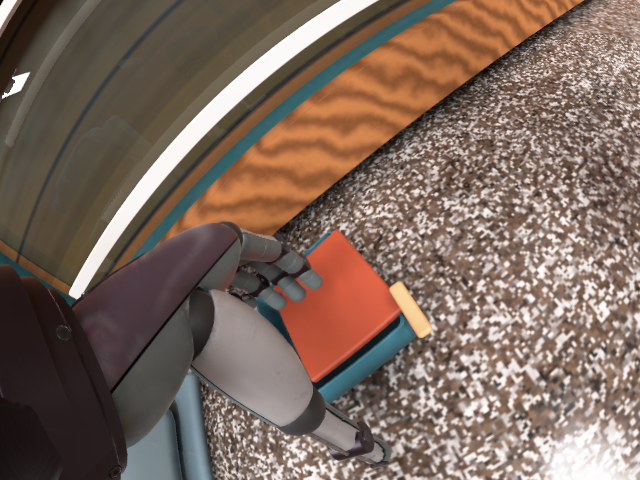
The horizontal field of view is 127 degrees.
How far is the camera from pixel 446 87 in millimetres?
320

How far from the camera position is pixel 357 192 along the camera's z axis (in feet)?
1.23

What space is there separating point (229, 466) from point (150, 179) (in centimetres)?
33.9

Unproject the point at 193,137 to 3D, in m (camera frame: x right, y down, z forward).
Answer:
(-0.125, -0.101, 0.254)

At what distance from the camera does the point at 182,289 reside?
0.07 metres

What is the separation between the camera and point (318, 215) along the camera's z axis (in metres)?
0.40

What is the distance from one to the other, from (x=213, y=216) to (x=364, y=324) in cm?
22.5

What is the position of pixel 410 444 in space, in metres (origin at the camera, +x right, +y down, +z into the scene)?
(0.072, 0.163, 0.181)

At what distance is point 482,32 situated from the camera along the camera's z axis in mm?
277

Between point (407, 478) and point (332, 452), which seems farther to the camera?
point (407, 478)

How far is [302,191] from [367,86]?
0.15m

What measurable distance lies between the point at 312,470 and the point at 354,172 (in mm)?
372

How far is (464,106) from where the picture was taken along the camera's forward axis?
34.1 cm

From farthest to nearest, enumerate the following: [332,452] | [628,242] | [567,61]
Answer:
[567,61] → [628,242] → [332,452]

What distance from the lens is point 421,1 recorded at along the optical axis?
30.8 centimetres

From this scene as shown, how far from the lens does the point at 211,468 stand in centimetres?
25.9

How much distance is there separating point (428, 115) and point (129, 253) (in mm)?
531

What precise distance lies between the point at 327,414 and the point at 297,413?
0.02m

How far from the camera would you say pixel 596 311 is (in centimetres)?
14.4

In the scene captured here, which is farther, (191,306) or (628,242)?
(628,242)

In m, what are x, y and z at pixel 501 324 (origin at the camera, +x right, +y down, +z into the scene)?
(0.146, 0.068, 0.193)

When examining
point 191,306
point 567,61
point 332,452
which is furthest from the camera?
point 567,61

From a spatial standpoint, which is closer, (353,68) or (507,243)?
(507,243)
